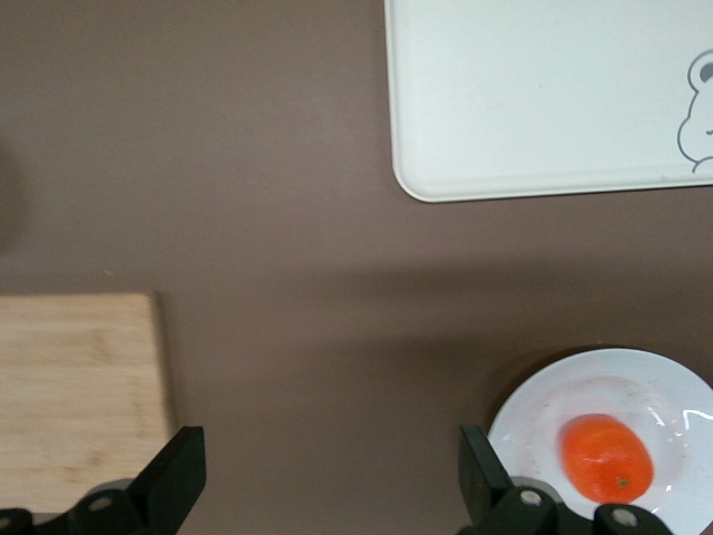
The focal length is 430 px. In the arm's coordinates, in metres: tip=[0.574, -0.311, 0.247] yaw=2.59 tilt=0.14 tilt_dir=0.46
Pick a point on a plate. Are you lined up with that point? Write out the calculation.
Plate: at (642, 389)
Where the gripper would land: (368, 283)
Gap right in the picture ≈ 0.255 m
Gap up in the picture ≈ -0.098 m
Picture right, in the arm's axes = (cos(yaw), sin(yaw)) = (cos(2.59), sin(2.59)) = (-0.852, 0.524)
Picture up, in the arm's axes = (-sin(yaw), cos(yaw)) = (-0.524, -0.852)
Move = gap right × picture right + gap up × picture up = 0.255 × (-0.852, 0.524) + (-0.098) × (-0.524, -0.852) = (-0.166, 0.217) m
New position = tip + move = (0.574, -0.311) + (-0.166, 0.217) = (0.408, -0.094) m
Distance to move = √((-0.166)² + 0.217²) = 0.273 m
Lined up (within 0.02 m)? 0.273 ≥ 0.02, so no
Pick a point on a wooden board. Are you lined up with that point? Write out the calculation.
Wooden board: at (85, 412)
Where the gripper would land: (368, 283)
Gap right in the picture ≈ -0.294 m
Gap up in the picture ≈ -0.134 m
Picture right, in the arm's axes = (cos(yaw), sin(yaw)) = (cos(2.59), sin(2.59)) = (-0.852, 0.524)
Picture up, in the arm's axes = (-sin(yaw), cos(yaw)) = (-0.524, -0.852)
Move = gap right × picture right + gap up × picture up = -0.294 × (-0.852, 0.524) + (-0.134) × (-0.524, -0.852) = (0.321, -0.040) m
New position = tip + move = (0.574, -0.311) + (0.321, -0.040) = (0.895, -0.351) m
Distance to move = √(0.321² + (-0.040)²) = 0.323 m
Lined up (within 0.02 m)? 0.323 ≥ 0.02, so no
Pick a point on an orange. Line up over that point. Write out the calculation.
Orange: at (607, 465)
Where the gripper would land: (368, 283)
Gap right in the picture ≈ 0.212 m
Gap up in the picture ≈ -0.151 m
Picture right, in the arm's axes = (cos(yaw), sin(yaw)) = (cos(2.59), sin(2.59)) = (-0.852, 0.524)
Picture up, in the arm's axes = (-sin(yaw), cos(yaw)) = (-0.524, -0.852)
Move = gap right × picture right + gap up × picture up = 0.212 × (-0.852, 0.524) + (-0.151) × (-0.524, -0.852) = (-0.101, 0.240) m
New position = tip + move = (0.574, -0.311) + (-0.101, 0.240) = (0.473, -0.071) m
Distance to move = √((-0.101)² + 0.240²) = 0.260 m
Already lined up (within 0.02 m)? 0.260 ≥ 0.02, so no
